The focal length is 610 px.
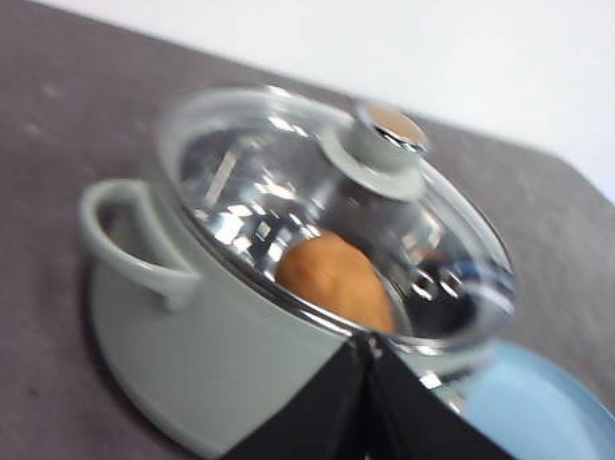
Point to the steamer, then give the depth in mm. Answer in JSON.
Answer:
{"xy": [259, 297], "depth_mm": 275}

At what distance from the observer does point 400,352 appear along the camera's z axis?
282 millimetres

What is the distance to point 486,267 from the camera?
0.409m

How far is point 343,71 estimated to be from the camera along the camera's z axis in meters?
0.916

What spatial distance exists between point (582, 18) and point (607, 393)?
0.642 metres

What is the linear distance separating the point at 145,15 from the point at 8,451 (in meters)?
0.605

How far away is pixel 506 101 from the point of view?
102.6cm

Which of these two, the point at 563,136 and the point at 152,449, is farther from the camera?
the point at 563,136

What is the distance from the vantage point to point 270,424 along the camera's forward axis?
0.302 ft

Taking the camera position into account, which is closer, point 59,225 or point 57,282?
point 57,282

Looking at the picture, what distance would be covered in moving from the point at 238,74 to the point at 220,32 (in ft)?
0.216

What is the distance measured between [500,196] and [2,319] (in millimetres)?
670

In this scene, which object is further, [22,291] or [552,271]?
[552,271]

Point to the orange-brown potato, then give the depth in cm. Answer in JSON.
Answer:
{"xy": [332, 280], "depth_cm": 36.9}

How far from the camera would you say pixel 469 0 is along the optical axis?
2.881 feet

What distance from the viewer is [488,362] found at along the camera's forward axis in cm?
33.0

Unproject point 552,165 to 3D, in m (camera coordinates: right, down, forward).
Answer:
(0.458, -0.121, 1.106)

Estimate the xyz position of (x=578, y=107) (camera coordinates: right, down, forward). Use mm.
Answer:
(496, -225, 1083)

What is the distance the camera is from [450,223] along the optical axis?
17.45 inches
